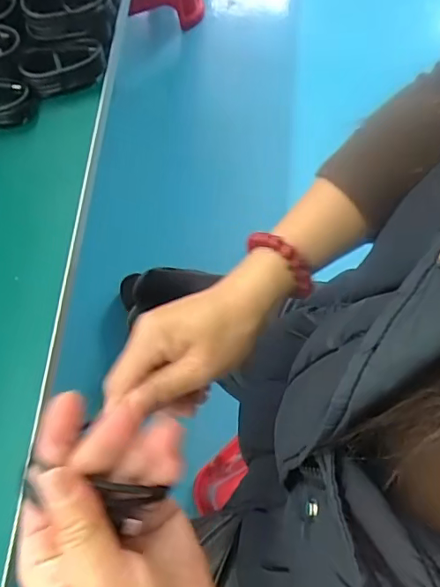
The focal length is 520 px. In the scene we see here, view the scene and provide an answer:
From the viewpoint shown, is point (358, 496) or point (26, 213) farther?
point (26, 213)

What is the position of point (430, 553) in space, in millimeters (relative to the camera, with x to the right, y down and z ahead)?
(63, 78, 155)

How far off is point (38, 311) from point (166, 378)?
0.834ft

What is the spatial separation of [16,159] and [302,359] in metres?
0.331

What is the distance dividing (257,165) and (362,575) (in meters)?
1.882

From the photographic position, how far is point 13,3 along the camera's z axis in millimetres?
421

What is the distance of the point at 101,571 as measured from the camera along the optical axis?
205 millimetres

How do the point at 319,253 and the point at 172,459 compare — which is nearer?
the point at 172,459

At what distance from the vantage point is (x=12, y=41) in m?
0.424

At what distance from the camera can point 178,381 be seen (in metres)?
0.310

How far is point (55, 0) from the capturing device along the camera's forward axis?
420 mm

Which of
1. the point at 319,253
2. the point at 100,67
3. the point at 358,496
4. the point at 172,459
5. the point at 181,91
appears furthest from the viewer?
the point at 181,91

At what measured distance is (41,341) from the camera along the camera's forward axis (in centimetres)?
51.7

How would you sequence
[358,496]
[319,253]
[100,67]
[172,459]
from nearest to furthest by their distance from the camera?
1. [358,496]
2. [172,459]
3. [319,253]
4. [100,67]

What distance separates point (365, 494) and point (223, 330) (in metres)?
0.151

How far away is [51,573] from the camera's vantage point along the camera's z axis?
0.711ft

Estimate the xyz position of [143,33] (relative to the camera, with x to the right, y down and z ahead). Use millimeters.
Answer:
(-183, -617, 1242)

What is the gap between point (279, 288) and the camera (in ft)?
1.087

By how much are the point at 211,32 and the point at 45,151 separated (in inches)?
41.19

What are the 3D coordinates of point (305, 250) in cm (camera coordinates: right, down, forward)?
(5.9, -2.9, 36.0)

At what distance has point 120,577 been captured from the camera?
208 mm

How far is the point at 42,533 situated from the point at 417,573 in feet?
0.515

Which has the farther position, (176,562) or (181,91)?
(181,91)
